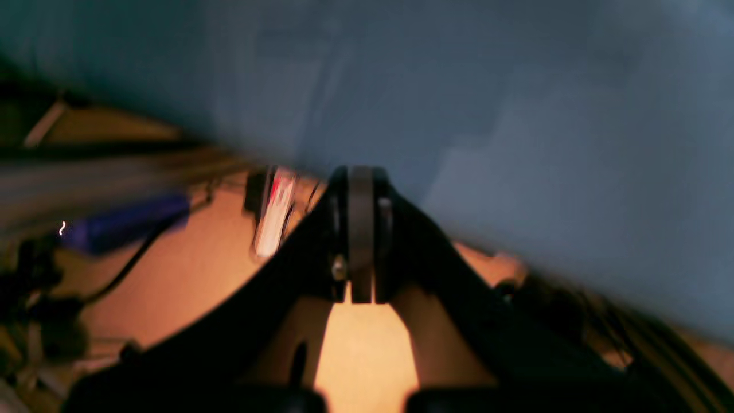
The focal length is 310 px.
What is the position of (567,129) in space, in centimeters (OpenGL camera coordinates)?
(9.9, 3.8, -15.5)

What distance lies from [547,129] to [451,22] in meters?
0.07

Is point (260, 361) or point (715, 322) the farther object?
point (715, 322)

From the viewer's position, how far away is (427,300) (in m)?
0.07

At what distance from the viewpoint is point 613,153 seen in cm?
15.5

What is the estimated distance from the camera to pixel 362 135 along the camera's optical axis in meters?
0.17

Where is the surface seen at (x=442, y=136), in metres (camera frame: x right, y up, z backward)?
(0.039, 0.036, -0.162)

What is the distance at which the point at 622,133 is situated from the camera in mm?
153

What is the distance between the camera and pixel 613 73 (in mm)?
147

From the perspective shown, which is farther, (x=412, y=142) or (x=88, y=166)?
(x=88, y=166)

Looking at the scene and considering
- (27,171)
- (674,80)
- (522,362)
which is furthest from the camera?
(27,171)

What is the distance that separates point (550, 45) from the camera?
14.7 cm

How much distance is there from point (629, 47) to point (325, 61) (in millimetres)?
143

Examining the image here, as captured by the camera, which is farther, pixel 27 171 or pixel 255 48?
pixel 27 171

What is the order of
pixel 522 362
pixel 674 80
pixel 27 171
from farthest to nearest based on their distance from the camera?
pixel 27 171 → pixel 674 80 → pixel 522 362

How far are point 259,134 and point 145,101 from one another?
0.07 m

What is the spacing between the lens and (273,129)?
0.555 ft

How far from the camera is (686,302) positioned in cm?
16.8

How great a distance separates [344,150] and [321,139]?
0.045ft

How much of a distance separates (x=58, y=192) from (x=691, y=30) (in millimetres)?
410

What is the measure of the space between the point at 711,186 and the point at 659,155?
0.03 metres

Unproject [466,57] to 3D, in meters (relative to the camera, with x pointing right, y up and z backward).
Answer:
(0.048, 0.073, -0.152)

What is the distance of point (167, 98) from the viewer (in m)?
0.17
